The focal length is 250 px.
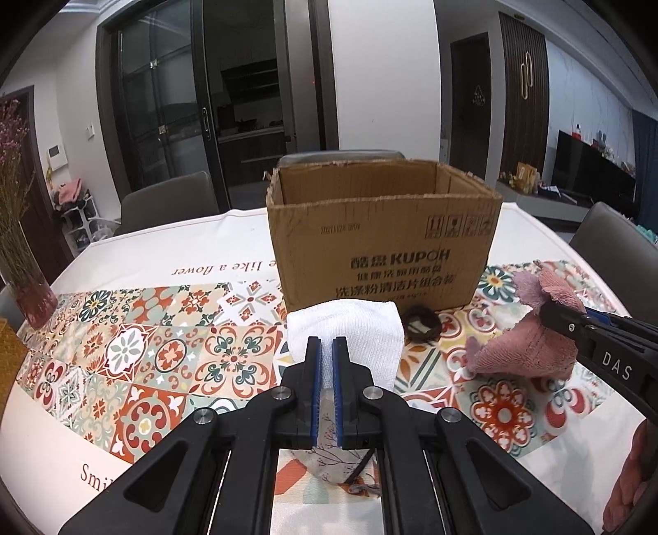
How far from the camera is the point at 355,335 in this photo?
13.9cm

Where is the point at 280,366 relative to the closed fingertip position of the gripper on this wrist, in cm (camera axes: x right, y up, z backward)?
(-4.8, -5.6, -12.1)

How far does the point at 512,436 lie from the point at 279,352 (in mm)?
262

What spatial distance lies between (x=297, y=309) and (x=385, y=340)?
5.43 inches

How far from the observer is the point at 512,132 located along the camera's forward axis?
5.452ft

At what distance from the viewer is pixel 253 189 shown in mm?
2965

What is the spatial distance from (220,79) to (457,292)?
381.7cm

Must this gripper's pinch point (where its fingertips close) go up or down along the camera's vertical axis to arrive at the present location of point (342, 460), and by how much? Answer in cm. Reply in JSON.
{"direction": "down", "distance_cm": 10.7}

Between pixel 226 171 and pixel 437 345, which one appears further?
pixel 226 171

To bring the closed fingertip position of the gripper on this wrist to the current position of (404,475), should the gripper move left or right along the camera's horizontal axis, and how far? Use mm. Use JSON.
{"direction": "right", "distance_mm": 17}

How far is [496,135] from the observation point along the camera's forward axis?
1.853 m

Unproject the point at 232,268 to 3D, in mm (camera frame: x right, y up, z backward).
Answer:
(-156, 19, -404)

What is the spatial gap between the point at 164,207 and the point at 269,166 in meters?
2.749

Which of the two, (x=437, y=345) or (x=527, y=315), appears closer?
(x=527, y=315)

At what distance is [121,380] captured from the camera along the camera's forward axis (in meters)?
0.226

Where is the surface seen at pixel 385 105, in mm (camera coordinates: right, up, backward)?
(316, 931, -1088)

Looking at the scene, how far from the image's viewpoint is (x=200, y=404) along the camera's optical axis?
0.700 feet

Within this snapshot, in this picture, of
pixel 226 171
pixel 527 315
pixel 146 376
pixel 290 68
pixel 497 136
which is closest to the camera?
pixel 527 315

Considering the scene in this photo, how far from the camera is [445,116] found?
274.4cm

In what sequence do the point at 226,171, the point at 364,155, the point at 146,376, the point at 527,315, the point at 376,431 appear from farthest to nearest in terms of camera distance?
1. the point at 226,171
2. the point at 364,155
3. the point at 146,376
4. the point at 527,315
5. the point at 376,431

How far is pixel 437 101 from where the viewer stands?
3.434 ft

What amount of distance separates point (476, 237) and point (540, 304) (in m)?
0.103

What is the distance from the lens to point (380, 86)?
1.020m

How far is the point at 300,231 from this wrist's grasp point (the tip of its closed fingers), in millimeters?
107

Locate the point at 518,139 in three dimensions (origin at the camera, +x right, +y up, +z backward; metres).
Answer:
(1.940, 1.414, -1.693)

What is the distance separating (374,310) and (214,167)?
5.172 feet

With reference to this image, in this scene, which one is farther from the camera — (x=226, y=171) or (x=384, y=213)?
(x=226, y=171)
